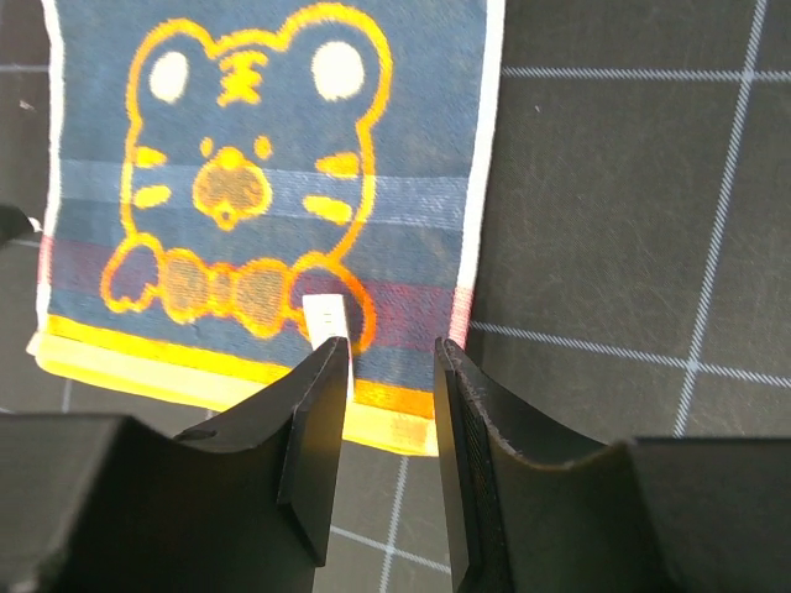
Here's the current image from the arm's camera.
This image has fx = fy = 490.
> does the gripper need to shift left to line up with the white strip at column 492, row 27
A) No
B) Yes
A
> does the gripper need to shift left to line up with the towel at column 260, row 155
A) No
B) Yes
B
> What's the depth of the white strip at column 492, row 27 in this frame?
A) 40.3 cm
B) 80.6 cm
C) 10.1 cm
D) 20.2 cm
D
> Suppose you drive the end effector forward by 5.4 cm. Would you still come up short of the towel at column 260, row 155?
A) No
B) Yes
B
